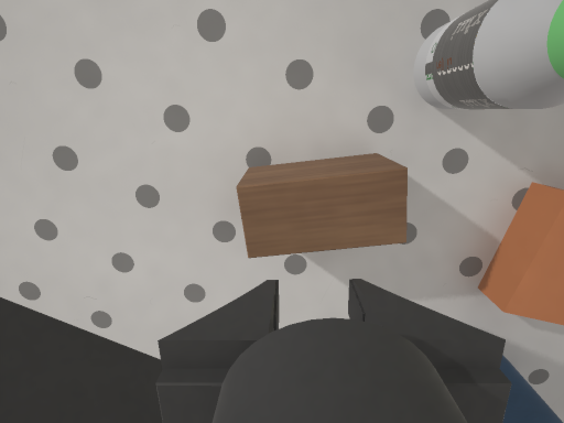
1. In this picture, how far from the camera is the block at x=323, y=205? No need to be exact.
About 138 mm.
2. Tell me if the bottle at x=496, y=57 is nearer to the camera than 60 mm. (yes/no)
No.
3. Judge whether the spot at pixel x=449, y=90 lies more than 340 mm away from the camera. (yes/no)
No.
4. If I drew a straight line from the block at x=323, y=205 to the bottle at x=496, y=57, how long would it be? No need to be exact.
About 81 mm.
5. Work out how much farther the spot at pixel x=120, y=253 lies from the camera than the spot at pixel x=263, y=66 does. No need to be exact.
About 38 mm.
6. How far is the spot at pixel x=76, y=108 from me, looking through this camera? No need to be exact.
About 174 mm.
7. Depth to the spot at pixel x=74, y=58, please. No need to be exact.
About 166 mm.
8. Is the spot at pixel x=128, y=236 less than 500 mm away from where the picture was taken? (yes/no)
Yes.
